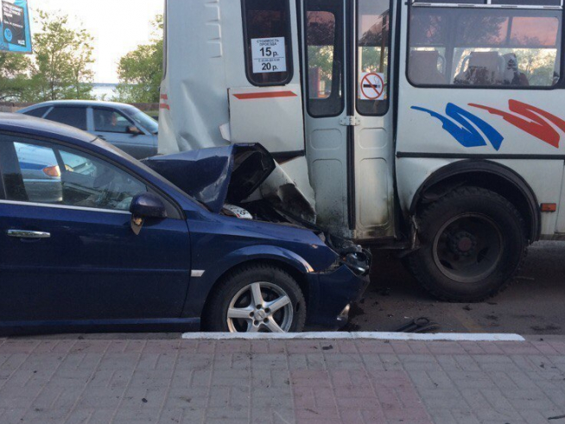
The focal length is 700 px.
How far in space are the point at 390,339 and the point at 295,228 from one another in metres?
1.07

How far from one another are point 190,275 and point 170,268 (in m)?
0.15

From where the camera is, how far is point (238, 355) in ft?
14.9

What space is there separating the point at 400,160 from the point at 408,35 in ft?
3.67

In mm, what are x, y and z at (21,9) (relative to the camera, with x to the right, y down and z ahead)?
(-13962, -10803, 37001)

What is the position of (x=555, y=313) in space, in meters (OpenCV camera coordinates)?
(2.48, 0.92, 6.45)

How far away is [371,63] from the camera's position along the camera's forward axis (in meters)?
6.41

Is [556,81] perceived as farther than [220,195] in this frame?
Yes

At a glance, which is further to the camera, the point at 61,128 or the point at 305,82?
the point at 305,82

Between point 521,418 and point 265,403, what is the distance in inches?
55.6

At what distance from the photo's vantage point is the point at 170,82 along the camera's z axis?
6.45 metres

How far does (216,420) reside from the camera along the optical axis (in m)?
3.77

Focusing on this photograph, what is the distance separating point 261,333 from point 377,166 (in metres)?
2.24

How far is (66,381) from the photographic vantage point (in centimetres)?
417

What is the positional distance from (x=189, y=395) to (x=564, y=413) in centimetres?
212

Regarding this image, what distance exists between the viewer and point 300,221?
5.75m

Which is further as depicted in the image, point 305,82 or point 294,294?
point 305,82

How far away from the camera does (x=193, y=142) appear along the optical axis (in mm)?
6399

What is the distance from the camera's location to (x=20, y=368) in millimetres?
4317

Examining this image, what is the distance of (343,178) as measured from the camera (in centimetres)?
643

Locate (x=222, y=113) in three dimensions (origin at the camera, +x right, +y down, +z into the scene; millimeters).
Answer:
(-548, -898, 6371)
